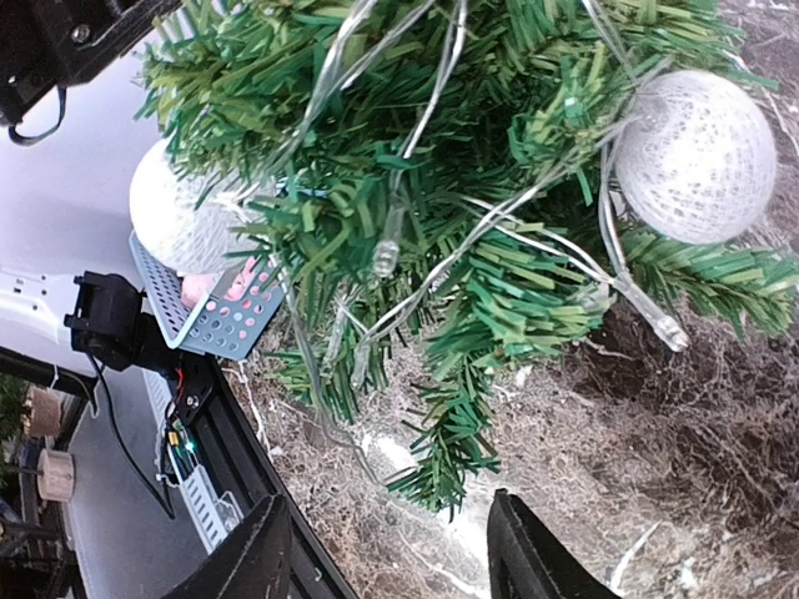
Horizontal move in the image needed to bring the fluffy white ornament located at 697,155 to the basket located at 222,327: left.
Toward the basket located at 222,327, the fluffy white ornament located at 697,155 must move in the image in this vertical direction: down.
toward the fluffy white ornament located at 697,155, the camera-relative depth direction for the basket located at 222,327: closer
